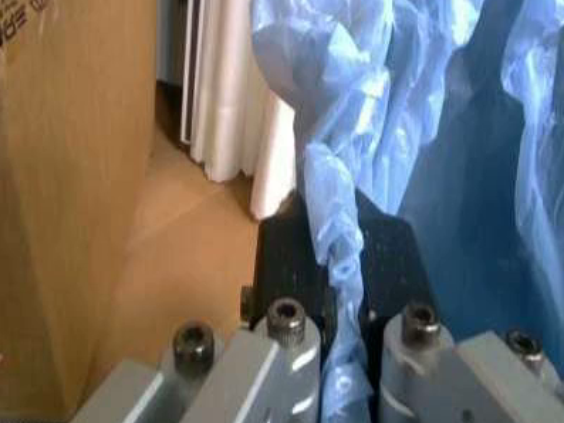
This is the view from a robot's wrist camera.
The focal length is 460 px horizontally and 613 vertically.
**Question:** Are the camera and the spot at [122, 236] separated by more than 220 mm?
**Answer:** yes

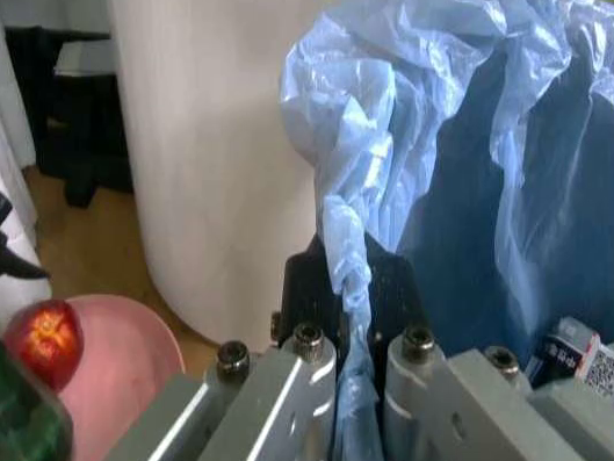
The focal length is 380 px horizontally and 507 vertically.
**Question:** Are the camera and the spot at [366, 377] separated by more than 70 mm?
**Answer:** yes

